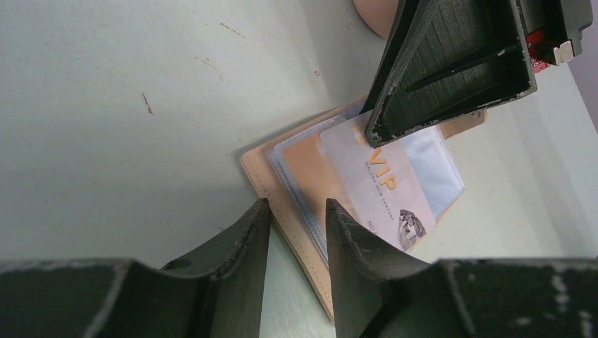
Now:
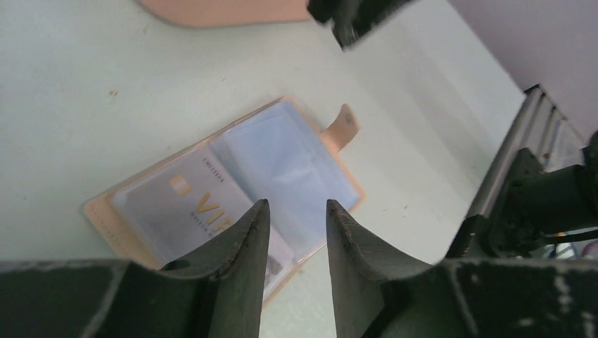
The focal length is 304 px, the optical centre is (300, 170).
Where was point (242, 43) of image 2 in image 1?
hidden
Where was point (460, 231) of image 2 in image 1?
hidden
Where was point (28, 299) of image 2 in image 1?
on the gripper
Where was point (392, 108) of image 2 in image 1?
[516, 173]
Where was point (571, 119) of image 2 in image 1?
out of view
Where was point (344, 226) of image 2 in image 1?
on the gripper
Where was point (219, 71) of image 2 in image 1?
hidden
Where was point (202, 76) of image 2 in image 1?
hidden
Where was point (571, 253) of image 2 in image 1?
out of view
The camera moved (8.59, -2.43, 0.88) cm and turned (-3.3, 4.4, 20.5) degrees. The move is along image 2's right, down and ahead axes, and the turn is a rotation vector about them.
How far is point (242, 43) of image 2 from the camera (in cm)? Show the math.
Match in image 1: hidden, so can't triangulate
Depth ~ 24.8 cm
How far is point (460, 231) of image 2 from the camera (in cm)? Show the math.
Match in image 1: hidden, so can't triangulate
Depth ~ 28.9 cm
